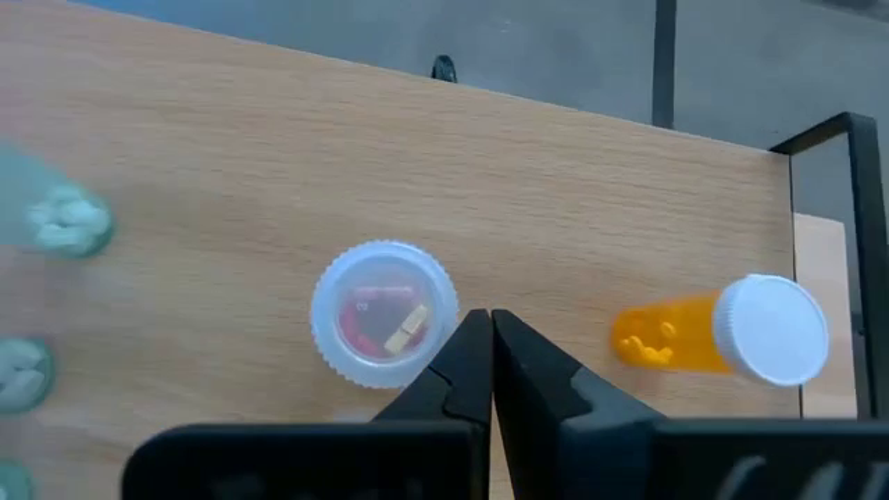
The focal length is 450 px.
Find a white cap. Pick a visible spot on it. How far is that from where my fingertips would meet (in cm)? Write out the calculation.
Where the fingertips would meet: at (497, 328), depth ≈ 10.9 cm
White cap: at (770, 325), depth ≈ 10.4 cm
Ahead = object depth − fingertip depth = 10.4 − 10.9 = -0.5 cm
Right of the fingertips ≈ 6.4 cm
Down from the fingertips ≈ -0.1 cm
Total distance = √(ahead² + right² + down²) = √((-0.5)² + 6.4² + (-0.1)²) = 6.4 cm
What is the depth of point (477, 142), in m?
0.17
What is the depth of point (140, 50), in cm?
15.9
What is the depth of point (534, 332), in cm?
9.2
